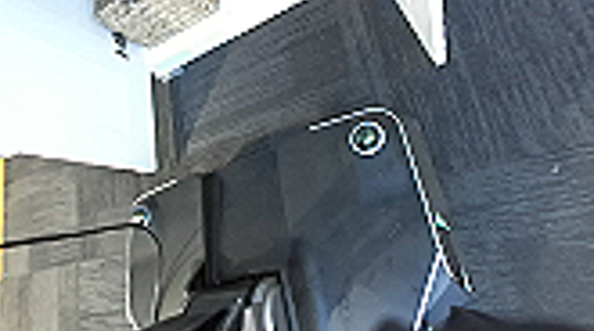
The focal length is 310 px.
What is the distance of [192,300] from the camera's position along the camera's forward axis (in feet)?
1.680

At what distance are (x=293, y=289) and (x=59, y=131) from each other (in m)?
0.713

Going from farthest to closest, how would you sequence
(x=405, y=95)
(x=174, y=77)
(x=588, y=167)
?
1. (x=174, y=77)
2. (x=405, y=95)
3. (x=588, y=167)

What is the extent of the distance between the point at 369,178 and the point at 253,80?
606mm

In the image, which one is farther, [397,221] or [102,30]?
[102,30]

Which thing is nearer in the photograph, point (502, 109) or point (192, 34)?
point (502, 109)

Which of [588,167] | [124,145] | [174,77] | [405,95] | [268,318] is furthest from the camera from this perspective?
[174,77]

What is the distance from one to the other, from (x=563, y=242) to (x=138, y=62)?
1.230 metres

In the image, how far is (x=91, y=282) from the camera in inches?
45.24

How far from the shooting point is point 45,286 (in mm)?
1253

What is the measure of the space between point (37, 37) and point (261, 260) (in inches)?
31.07

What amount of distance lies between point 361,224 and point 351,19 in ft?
2.044

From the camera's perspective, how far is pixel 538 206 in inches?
24.64

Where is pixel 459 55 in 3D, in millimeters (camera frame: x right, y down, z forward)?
(376, -255, 737)

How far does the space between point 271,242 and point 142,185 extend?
751mm

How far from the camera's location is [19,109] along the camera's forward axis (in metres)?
0.705

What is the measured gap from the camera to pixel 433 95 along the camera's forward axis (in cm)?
74.7

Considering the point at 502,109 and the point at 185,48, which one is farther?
the point at 185,48

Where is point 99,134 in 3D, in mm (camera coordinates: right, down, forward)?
(-557, -86, 869)

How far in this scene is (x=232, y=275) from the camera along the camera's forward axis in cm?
59.4

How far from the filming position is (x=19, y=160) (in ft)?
4.941

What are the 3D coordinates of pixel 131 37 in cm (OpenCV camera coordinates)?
(-52.8, -40.8, 98.9)

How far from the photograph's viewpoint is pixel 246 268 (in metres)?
0.586
